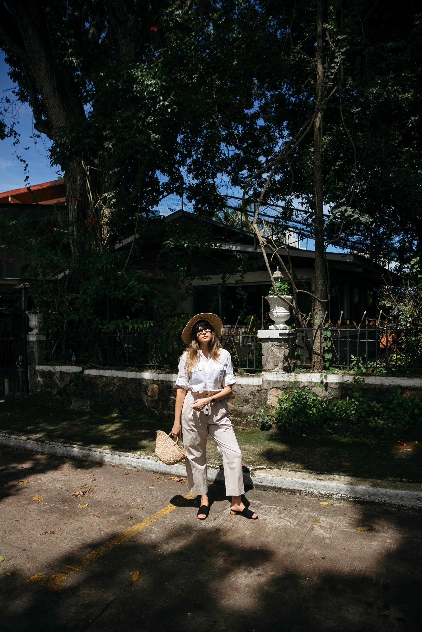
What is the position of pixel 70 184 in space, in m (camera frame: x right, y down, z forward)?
(-3.33, -3.13, 10.76)

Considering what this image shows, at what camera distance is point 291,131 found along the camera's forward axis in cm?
1180

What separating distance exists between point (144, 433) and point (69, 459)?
1.23 metres

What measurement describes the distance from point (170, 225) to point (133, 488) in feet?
19.8

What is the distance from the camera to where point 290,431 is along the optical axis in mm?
6457

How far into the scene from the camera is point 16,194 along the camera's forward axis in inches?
739

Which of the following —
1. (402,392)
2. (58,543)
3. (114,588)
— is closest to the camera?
(114,588)

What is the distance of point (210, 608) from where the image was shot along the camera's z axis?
9.21 ft

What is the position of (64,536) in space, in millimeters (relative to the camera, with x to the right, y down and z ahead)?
(-1246, 1884, 3867)

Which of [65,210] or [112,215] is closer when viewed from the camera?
[112,215]

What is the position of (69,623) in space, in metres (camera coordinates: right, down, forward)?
(-0.85, 1.85, 2.72)

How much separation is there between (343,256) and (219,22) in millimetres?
5578

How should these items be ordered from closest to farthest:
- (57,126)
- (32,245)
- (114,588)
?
(114,588) < (32,245) < (57,126)

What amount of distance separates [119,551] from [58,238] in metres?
7.07

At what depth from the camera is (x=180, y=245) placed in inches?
356

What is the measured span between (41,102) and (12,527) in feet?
37.4

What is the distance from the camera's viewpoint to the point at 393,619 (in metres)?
2.66

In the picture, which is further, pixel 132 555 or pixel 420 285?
pixel 420 285

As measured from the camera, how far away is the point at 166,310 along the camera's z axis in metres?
9.77

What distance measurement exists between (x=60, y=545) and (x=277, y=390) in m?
3.96

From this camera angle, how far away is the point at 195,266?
32.3ft

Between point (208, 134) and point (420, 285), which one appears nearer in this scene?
point (420, 285)

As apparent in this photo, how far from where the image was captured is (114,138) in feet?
29.2
